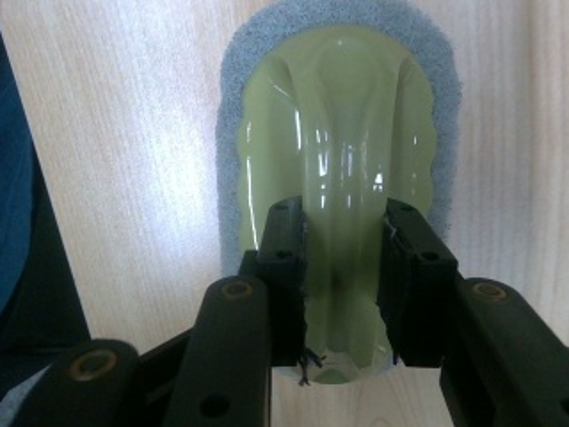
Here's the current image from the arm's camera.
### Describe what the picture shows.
A black two-fingered gripper is positioned around the glossy green handle of a scrubber with a grey pad, which rests on a light wood-grain surface.

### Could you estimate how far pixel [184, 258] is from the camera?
0.170 meters.

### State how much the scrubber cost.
I can't tell its price from the photo.

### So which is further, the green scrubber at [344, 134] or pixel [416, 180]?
Pixel [416, 180] is further away.

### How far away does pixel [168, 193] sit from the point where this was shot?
Somewhere near 0.163 meters.

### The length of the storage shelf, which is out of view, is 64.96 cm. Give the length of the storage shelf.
64.96 cm

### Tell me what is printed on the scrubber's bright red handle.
The scrubber's handle is green, not red, and no printing is visible on it.

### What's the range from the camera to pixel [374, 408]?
The camera is 0.186 meters from pixel [374, 408].

